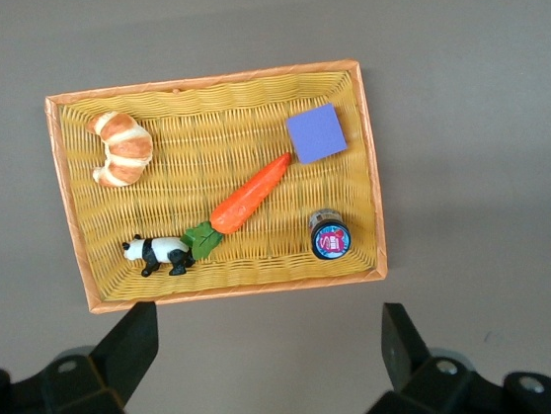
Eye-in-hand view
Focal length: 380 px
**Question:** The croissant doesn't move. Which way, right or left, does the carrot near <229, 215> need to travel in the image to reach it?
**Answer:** left

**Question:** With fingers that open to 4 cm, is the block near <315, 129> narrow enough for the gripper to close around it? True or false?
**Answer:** False

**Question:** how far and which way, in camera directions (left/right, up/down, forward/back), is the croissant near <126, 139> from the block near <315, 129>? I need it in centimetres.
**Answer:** left: 23.9, down: 1.1, forward: 1.2

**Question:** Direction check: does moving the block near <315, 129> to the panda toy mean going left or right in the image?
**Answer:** left

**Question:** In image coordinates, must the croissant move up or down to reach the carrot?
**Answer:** down

